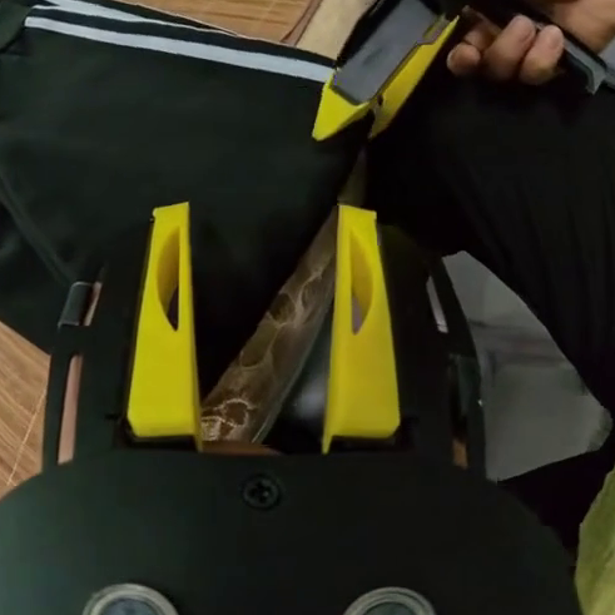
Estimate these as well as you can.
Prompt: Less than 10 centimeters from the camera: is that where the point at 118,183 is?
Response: No.

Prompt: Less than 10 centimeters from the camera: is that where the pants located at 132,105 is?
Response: No.

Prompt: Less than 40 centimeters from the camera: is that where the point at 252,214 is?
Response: Yes.

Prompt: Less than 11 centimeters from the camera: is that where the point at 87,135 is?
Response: No.

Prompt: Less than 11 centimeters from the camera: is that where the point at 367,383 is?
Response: Yes.

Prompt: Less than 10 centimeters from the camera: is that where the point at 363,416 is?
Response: Yes.

